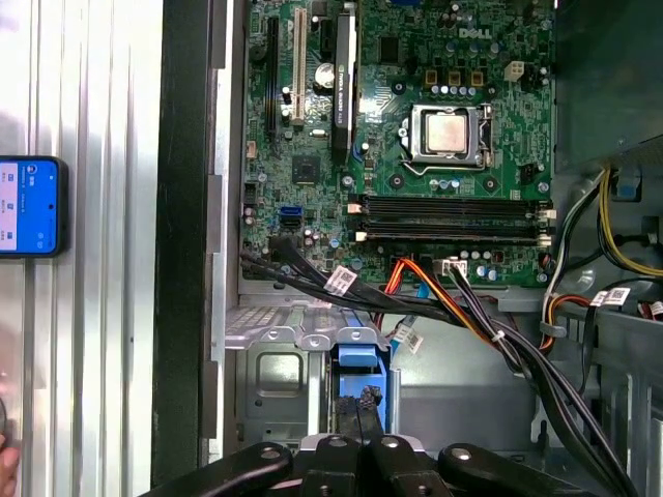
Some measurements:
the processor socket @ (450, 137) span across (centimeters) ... 4.9
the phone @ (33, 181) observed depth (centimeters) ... 31.5
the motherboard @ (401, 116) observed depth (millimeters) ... 323
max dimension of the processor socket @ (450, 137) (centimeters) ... 7.3
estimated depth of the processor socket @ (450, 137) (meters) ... 0.319
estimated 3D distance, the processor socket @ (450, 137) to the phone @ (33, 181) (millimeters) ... 326
